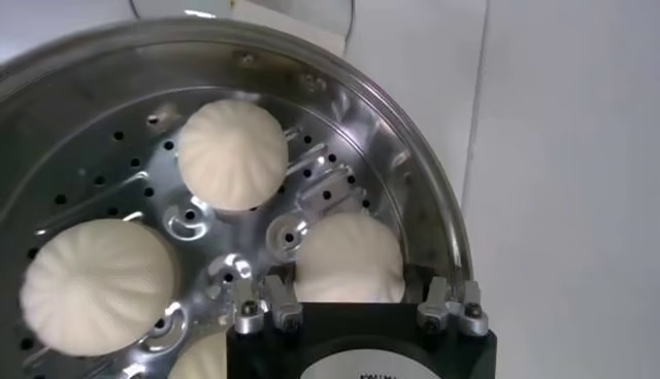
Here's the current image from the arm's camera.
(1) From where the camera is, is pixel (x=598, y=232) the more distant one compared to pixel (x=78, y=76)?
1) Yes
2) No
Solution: 1
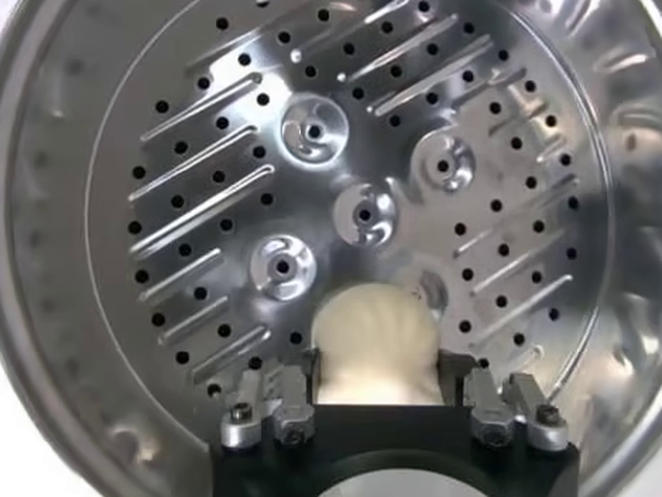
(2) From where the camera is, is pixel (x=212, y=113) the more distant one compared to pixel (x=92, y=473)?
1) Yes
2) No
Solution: 1
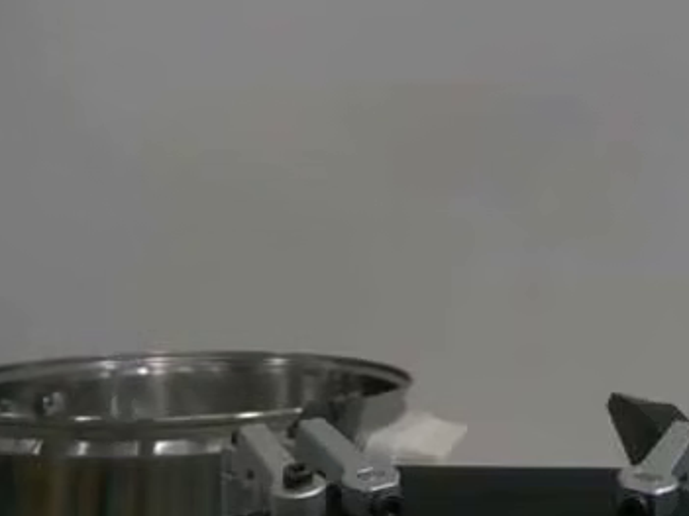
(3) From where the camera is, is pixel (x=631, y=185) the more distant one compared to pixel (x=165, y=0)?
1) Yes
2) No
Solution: 2
